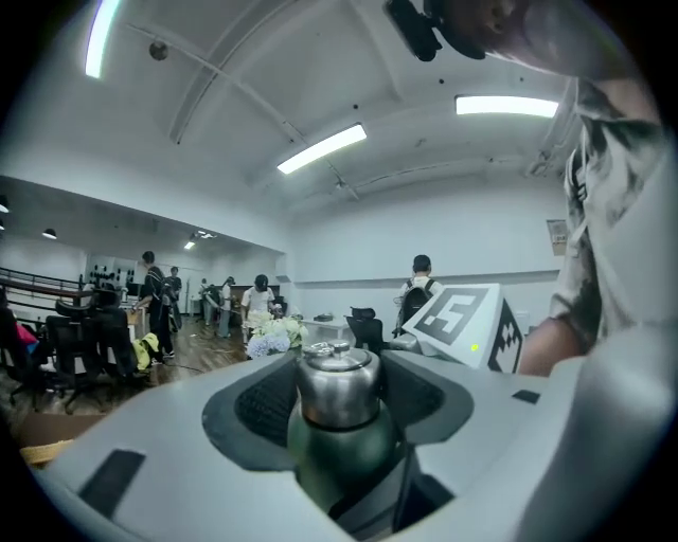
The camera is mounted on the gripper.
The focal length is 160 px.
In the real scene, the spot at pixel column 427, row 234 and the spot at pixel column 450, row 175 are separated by 3.7ft, point to point.
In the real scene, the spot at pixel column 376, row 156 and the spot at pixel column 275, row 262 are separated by 9.4ft, point to point.
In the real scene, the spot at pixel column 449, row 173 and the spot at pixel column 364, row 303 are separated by 8.6ft, point to point.
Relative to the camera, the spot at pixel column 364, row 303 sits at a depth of 8.9ft.
